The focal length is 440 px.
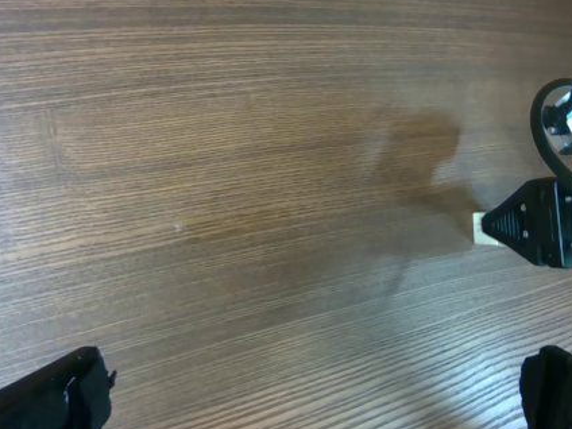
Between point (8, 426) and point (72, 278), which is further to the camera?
point (72, 278)

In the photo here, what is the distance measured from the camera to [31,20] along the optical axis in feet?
0.96

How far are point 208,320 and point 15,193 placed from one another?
0.492ft

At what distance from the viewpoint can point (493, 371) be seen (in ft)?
1.35

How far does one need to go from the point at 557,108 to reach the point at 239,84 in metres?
0.24

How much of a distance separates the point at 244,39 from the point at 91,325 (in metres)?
0.23

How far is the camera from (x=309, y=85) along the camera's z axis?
0.35 m

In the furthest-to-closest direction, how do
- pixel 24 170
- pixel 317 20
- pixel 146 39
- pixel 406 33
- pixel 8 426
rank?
pixel 406 33 → pixel 317 20 → pixel 146 39 → pixel 24 170 → pixel 8 426

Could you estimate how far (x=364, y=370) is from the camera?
36.7cm

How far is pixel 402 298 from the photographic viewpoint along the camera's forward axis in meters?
0.38

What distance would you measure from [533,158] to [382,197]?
0.618ft

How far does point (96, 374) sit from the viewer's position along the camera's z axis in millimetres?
95

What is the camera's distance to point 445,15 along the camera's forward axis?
1.311 feet

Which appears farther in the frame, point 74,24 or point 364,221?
point 364,221

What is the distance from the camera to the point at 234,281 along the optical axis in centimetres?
33.2

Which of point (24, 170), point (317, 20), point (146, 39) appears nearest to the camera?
point (24, 170)

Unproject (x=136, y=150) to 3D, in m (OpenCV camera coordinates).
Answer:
(-0.102, -0.044, 0.312)

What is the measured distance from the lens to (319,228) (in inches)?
13.96

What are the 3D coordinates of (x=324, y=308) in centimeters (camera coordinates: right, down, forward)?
(3.2, 7.6, 35.5)

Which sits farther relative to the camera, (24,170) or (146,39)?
(146,39)

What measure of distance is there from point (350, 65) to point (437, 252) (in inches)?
7.25

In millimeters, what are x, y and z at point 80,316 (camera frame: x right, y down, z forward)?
(-135, 67, 300)

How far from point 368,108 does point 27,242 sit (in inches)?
10.67
